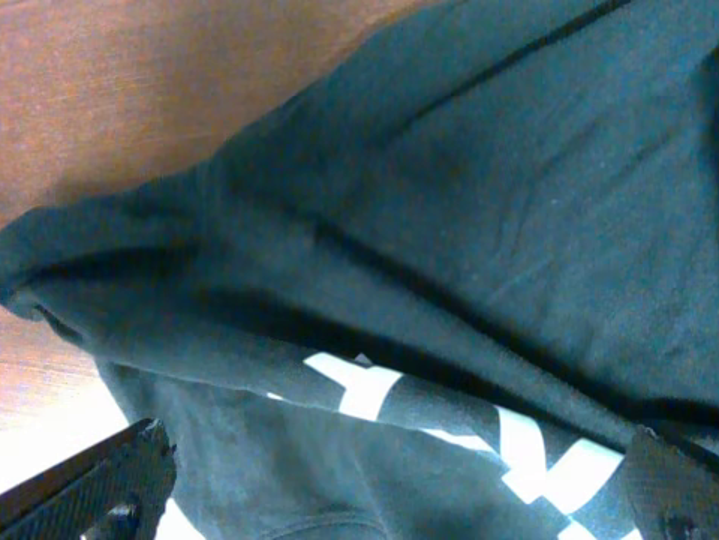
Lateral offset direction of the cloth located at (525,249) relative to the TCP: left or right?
Pretty sure it's right.
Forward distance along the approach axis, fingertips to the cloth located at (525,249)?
Roughly 12.0 centimeters.
